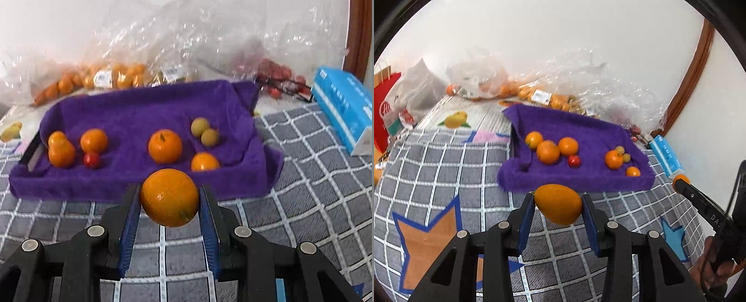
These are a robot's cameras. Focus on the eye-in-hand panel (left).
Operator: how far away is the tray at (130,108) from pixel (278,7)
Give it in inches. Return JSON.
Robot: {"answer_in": 16.4}
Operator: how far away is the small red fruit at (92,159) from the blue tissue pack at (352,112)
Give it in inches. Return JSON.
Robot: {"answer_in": 14.2}
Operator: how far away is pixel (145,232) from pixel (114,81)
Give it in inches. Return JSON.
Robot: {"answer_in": 13.3}
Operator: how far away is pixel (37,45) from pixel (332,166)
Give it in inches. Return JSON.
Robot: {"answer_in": 28.6}
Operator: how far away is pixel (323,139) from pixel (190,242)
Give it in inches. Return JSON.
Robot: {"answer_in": 9.0}
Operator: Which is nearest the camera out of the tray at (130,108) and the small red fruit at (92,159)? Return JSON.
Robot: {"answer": "small red fruit"}
